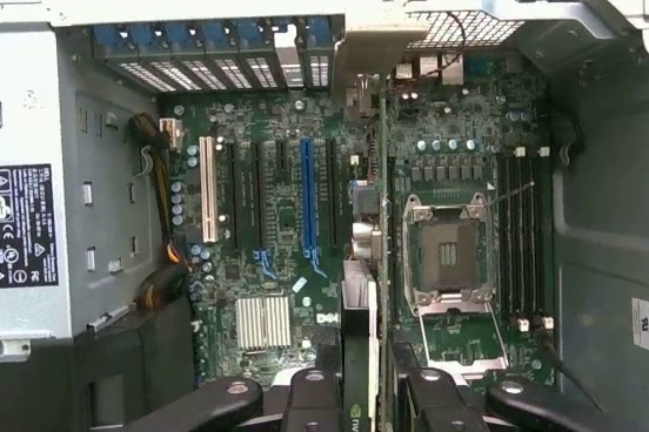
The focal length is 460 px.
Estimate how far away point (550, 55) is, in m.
0.32
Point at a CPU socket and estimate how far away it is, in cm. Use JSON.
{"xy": [447, 244], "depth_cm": 38.9}
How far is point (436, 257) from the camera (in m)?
0.39
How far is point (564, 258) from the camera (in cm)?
38.0
